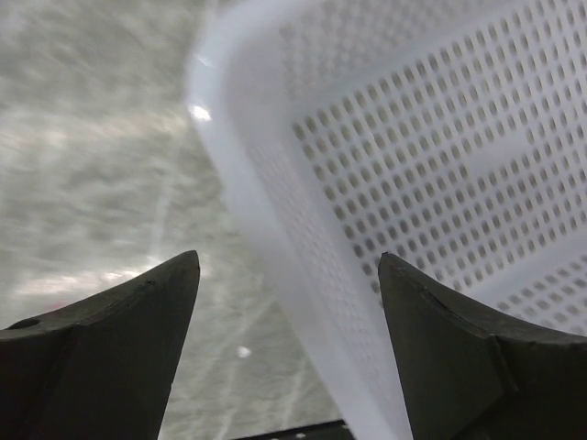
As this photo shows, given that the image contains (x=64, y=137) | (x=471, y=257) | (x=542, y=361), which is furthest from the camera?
(x=471, y=257)

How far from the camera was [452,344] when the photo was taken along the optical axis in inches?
3.06

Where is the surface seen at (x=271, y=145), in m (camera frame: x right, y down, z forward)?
(-0.019, -0.050, 0.246)

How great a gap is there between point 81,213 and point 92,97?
0.08 m

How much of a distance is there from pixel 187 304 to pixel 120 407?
0.172 ft

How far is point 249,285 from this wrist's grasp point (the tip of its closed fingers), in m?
0.12

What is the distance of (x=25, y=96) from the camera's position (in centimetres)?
22.7

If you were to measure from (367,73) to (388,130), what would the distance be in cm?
4.1

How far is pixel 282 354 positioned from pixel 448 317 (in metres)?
0.21

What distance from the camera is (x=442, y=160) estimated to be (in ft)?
0.85

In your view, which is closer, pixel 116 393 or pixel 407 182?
pixel 116 393

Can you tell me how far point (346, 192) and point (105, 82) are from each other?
0.17 meters

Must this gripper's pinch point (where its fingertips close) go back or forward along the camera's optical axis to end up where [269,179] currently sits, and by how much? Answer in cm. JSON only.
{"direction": "forward", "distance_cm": 10.1}

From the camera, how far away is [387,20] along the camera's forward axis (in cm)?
23.2

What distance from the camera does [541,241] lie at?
0.28 meters

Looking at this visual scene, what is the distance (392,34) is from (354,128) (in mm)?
66

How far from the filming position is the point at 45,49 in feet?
0.73

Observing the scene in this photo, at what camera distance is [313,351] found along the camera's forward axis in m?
0.28

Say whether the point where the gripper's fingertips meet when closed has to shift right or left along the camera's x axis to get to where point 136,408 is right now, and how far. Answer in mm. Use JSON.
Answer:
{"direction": "left", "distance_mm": 38}

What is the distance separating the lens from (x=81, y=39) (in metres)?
0.23

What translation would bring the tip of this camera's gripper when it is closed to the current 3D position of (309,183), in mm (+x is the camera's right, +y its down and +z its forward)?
(12, -42, 103)

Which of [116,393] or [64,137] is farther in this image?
[64,137]

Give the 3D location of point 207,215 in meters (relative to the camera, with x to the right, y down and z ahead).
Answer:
(-0.065, -0.002, 0.252)

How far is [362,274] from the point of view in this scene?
0.27 meters

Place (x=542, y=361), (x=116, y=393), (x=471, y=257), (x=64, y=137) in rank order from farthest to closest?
1. (x=471, y=257)
2. (x=64, y=137)
3. (x=116, y=393)
4. (x=542, y=361)

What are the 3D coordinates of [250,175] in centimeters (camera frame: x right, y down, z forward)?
(-3.4, -2.9, 24.8)

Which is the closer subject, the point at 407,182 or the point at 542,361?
the point at 542,361
